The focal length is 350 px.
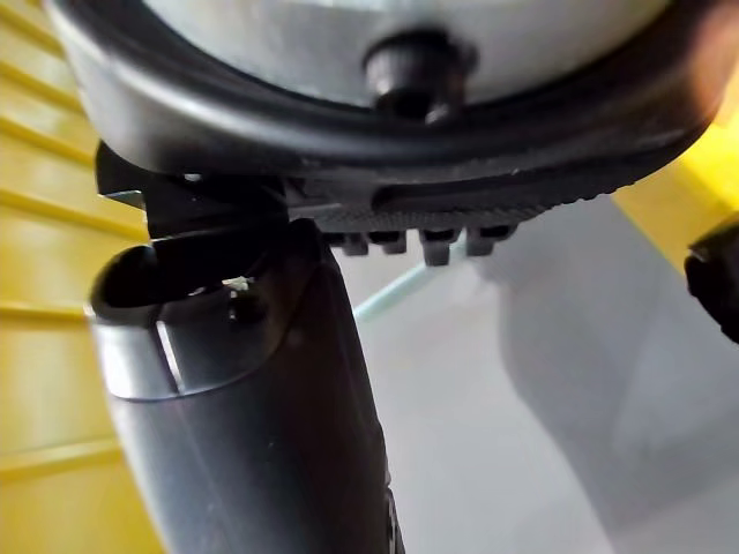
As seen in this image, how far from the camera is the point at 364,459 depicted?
7.0cm

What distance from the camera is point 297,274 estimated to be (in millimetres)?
63

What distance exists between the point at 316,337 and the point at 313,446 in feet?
0.061

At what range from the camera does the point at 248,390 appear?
5.4cm

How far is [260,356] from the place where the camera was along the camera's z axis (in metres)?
0.054

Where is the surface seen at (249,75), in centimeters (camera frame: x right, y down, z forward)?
(-2.1, -3.4, 5.7)

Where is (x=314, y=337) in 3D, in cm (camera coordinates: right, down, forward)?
(-1.1, 1.0, 6.1)

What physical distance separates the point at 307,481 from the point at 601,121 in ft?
0.263

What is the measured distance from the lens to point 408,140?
0.200 ft

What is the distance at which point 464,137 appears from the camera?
62mm

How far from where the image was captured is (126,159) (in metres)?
0.068

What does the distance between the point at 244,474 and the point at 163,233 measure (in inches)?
1.84

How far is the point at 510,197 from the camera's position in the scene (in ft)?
0.254

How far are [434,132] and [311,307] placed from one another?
0.038 m

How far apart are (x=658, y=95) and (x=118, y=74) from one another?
88mm

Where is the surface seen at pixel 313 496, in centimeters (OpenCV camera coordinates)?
(-1.1, 3.7, 6.1)

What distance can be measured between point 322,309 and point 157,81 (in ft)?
0.148

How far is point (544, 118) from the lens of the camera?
61 mm
